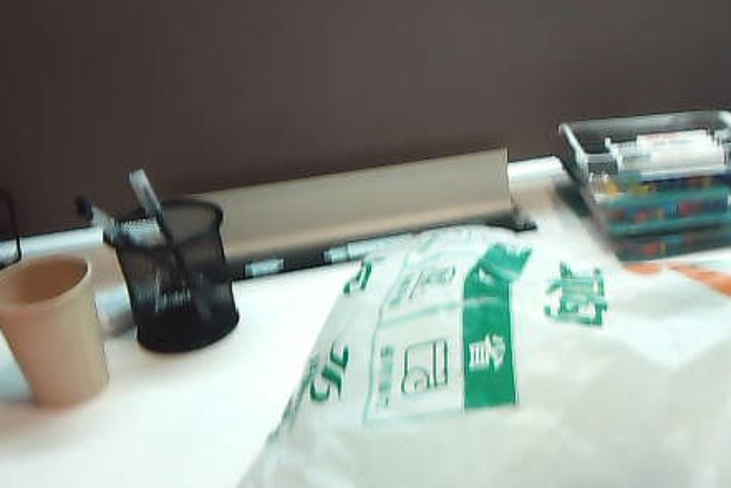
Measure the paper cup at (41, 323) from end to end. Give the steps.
True span ~ 11.1 cm
Endpoints: (31, 259), (56, 406)
Apparent span = sqrt((56 - 31)**2 + (406 - 259)**2) = 149 px
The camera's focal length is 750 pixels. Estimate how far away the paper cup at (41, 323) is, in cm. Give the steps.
Depth = focal length * true span / apparent span = 750 * 11.1 / 149 = 55.9 cm
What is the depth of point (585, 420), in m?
0.289
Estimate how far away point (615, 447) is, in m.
0.286
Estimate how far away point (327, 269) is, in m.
0.726
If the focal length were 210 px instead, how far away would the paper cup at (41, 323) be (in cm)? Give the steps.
Depth = focal length * true span / apparent span = 210 * 11.1 / 149 = 15.6 cm
